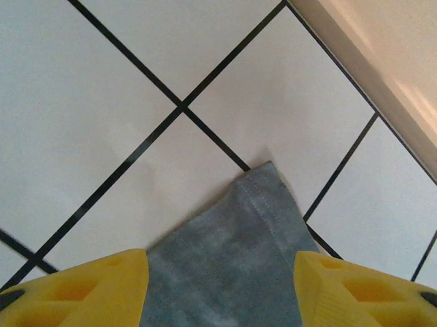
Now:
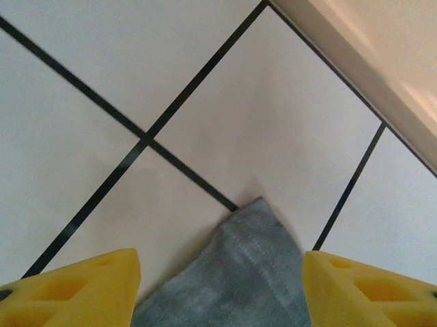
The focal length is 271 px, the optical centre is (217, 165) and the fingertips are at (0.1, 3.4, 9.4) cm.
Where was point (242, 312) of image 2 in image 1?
[248, 251]
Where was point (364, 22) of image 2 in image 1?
[367, 26]
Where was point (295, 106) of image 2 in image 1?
[303, 91]
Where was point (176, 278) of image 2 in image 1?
[198, 217]
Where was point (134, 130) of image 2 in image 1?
[172, 98]
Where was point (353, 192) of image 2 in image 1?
[345, 168]
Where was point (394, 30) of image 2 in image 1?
[391, 34]
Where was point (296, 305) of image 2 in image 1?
[291, 251]
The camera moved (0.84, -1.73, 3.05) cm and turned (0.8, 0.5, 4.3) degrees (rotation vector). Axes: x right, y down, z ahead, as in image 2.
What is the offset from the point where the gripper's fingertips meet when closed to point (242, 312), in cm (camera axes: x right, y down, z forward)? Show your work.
Same point in image 1: (248, 251)
Lens distortion: small
With the camera's turn undone = (248, 251) rotated by (-0.8, -0.5, -4.3) degrees = (252, 253)
Shift in y = 253 - 312 = -59 px
Pixels from centre = 253 - 165 = 88 px
Depth = (focal length * move down - pixels from centre * move ahead) / shift = (271 * (-1.73) - 88 * 3.05) / (-59) = (-468.83 - 268.4) / (-59) = -737.23 / (-59) = 12.5 cm
Right of the camera = (x - centre x) * depth / focal length = (242 - 217) * 12.5 / 271 = 1.2 cm
Down from the camera = (y - centre y) * depth / focal length = (312 - 165) * 12.5 / 271 = 6.8 cm
From the fingertips = (right, down, depth) - fingertips = (1.2, 6.8, 12.5) - (0.1, 3.4, 9.4) = (1.1, 3.4, 3.1) cm
Would closing now pinch that exact spot? no
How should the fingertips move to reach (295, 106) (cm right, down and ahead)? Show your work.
Same point in image 1: (303, 91)
Lens distortion: small
With the camera's turn undone = (303, 91) rotated by (-0.8, -0.5, -4.3) degrees = (294, 89)
Shift in y = 89 - 106 = -17 px
Pixels from centre = 89 - 165 = -76 px
Depth = (focal length * move down - pixels from centre * move ahead) / shift = (271 * (-1.73) - (-76) * 3.05) / (-17) = (-468.83 - (-231.8)) / (-17) = -237.03 / (-17) = 13.9 cm
Right of the camera = (x - centre x) * depth / focal length = (295 - 217) * 13.9 / 271 = 4.0 cm
Down from the camera = (y - centre y) * depth / focal length = (106 - 165) * 13.9 / 271 = -3.0 cm
From the fingertips = (right, down, depth) - fingertips = (4.0, -3.0, 13.9) - (0.1, 3.4, 9.4) = (3.9, -6.4, 4.5) cm
Would closing now pinch that exact spot? no
